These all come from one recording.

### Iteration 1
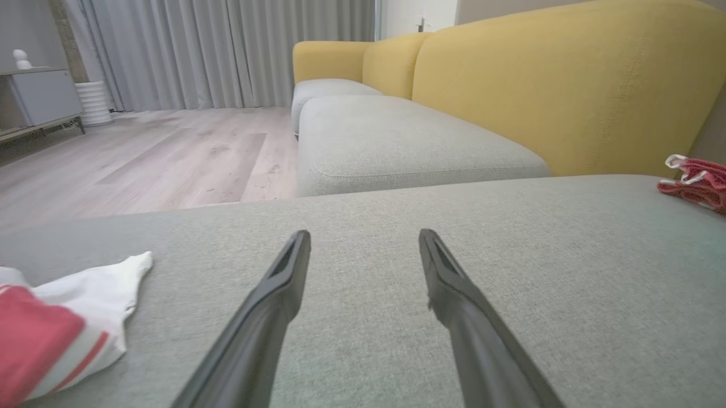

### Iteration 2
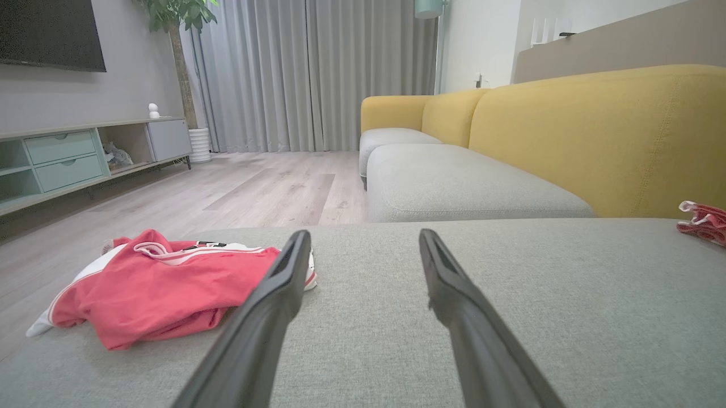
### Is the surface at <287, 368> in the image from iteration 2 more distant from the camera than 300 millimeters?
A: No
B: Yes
A

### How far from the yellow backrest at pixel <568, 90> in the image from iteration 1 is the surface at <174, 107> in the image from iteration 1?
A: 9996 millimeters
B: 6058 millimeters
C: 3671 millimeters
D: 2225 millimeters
C

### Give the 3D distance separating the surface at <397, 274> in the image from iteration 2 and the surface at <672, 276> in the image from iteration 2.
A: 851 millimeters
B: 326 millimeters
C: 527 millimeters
B

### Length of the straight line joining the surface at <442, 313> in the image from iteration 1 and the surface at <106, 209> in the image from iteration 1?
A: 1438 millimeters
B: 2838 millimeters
A

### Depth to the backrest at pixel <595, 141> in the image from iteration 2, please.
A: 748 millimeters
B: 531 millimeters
A

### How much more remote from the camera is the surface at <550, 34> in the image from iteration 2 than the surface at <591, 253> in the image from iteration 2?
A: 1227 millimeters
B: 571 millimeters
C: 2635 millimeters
A

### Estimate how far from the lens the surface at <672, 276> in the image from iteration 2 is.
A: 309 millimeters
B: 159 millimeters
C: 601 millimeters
A

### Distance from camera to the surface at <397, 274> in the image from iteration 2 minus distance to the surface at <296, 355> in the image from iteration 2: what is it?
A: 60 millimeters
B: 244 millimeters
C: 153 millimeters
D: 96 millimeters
D

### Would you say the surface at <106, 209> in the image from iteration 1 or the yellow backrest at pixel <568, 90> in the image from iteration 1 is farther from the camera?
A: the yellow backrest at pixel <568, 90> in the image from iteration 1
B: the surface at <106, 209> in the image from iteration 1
B

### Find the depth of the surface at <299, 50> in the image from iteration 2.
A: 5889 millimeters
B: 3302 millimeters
B

